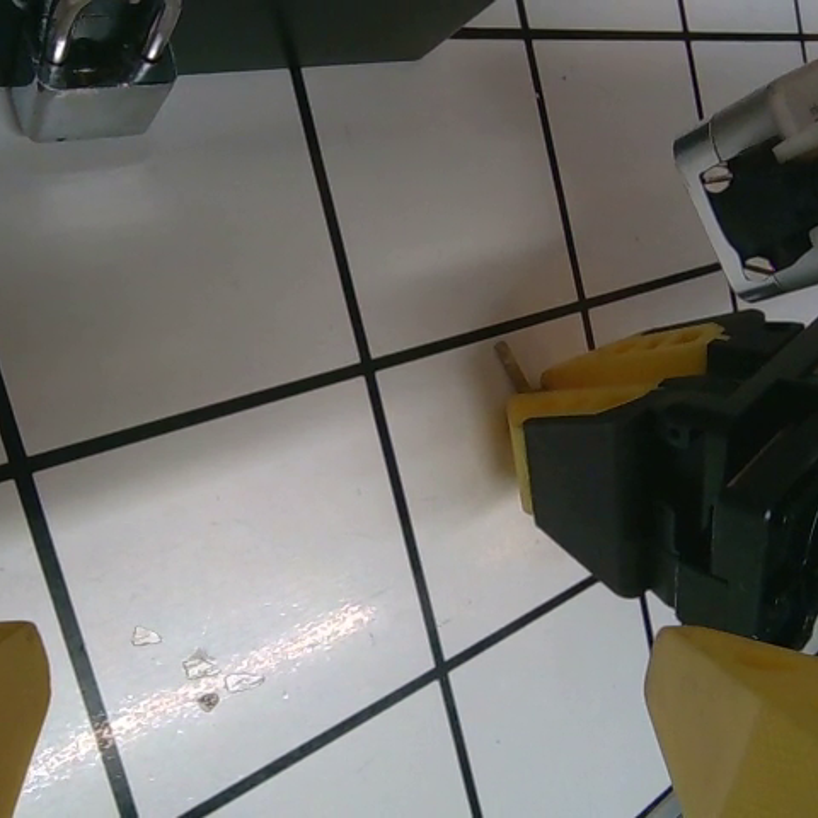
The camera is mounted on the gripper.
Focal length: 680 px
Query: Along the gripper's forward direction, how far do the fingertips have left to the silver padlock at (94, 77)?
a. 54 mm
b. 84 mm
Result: b.
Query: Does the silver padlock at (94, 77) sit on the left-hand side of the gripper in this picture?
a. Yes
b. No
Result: a.
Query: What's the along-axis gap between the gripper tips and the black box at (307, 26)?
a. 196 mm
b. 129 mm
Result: b.
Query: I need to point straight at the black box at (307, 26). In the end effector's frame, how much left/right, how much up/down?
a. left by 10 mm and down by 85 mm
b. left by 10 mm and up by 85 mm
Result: b.
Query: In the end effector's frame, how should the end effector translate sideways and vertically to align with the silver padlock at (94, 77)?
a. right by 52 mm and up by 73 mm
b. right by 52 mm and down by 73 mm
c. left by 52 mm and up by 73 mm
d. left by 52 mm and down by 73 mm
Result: c.
